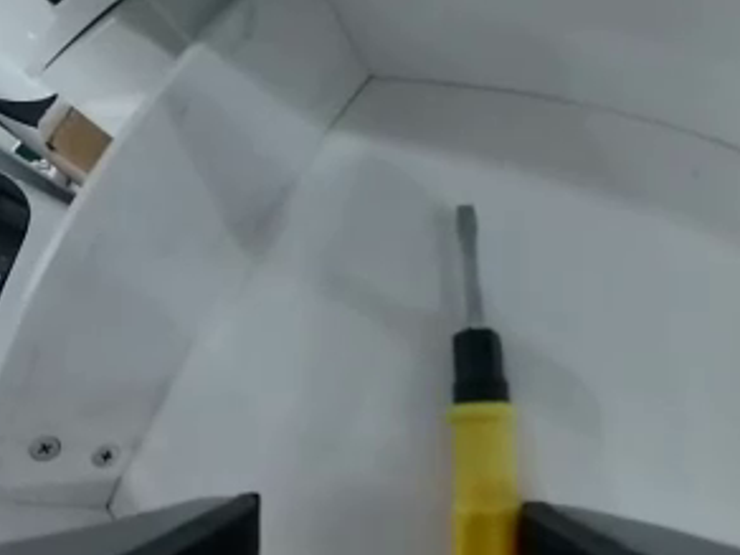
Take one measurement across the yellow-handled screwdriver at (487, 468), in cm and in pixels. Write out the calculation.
Real size: about 1.8 cm
Opposite edges: (452, 469), (516, 468)
Size in pixels = sqrt((516 - 452)^2 + (469 - 468)^2) = 64 px
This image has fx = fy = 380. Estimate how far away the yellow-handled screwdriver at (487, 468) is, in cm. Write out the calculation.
Distance from the camera = focal length * real size / size in pixels = 380 * 1.8 / 64 = 10.7 cm
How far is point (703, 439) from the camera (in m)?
0.090
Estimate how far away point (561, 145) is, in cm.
13.8
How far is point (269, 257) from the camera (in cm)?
17.7
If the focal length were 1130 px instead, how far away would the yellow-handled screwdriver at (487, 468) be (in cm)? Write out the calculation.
Distance from the camera = focal length * real size / size in pixels = 1130 * 1.8 / 64 = 31.8 cm
